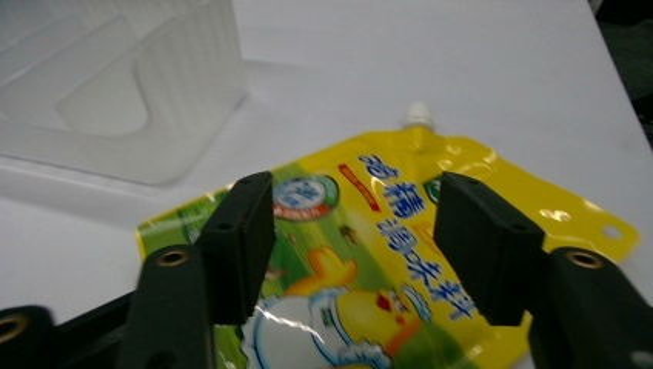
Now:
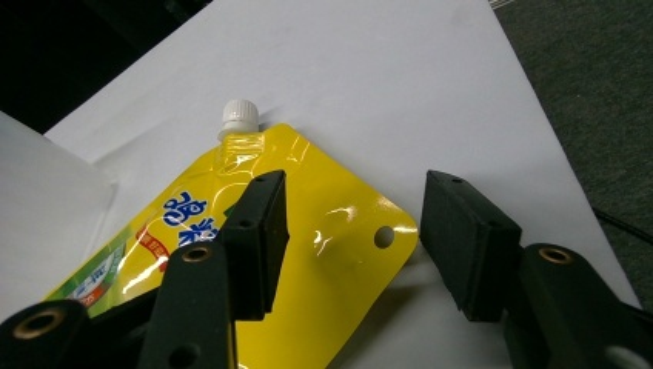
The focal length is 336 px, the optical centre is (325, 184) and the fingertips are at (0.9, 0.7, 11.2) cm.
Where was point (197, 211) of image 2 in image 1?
[393, 174]
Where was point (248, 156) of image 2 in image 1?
[434, 149]
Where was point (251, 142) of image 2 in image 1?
[436, 139]
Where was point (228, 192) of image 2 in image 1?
[421, 171]
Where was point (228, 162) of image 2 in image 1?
[418, 148]
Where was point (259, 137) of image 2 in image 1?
[442, 138]
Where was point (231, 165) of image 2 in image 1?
[422, 148]
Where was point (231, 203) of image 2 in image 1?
[426, 180]
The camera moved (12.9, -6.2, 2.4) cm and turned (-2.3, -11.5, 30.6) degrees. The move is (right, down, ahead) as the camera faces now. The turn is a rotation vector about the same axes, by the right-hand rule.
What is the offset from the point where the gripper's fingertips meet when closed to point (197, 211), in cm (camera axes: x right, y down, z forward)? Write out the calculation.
Same point in image 1: (393, 174)
Lens distortion: small
Corrected for the turn = (393, 174) rotated by (2.3, 11.5, -30.6) degrees = (445, 106)
Parallax in x = 445 - 197 = 248 px
Pixels from centre = 445 - 325 = 120 px
Depth = (focal length × move right - pixels from centre × move ahead) / parallax = (336 × 12.9 - 120 × 2.4) / 248 = (4334.4 - 288) / 248 = 4046.4 / 248 = 16.3 cm
Right of the camera = (x - centre x) × depth / focal length = (197 - 325) × 16.3 / 336 = -6.2 cm
Down from the camera = (y - centre y) × depth / focal length = (211 - 184) × 16.3 / 336 = 1.3 cm
Offset = (right, down, depth) - fingertips = (-6.2, 1.3, 16.3) - (0.9, 0.7, 11.2) = (-7.1, 0.6, 5.1) cm
Between the fingers? no
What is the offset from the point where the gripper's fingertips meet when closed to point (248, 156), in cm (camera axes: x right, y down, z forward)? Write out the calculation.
Same point in image 1: (434, 149)
Lens distortion: small
Corrected for the turn = (434, 149) rotated by (2.3, 11.5, -30.6) degrees = (472, 58)
Parallax in x = 472 - 248 = 224 px
Pixels from centre = 472 - 325 = 147 px
Depth = (focal length × move right - pixels from centre × move ahead) / parallax = (336 × 12.9 - 147 × 2.4) / 224 = (4334.4 - 352.8) / 224 = 3981.6 / 224 = 17.8 cm
Right of the camera = (x - centre x) × depth / focal length = (248 - 325) × 17.8 / 336 = -4.1 cm
Down from the camera = (y - centre y) × depth / focal length = (156 - 184) × 17.8 / 336 = -1.5 cm
Offset = (right, down, depth) - fingertips = (-4.1, -1.5, 17.8) - (0.9, 0.7, 11.2) = (-5.0, -2.2, 6.6) cm
Between the fingers? no
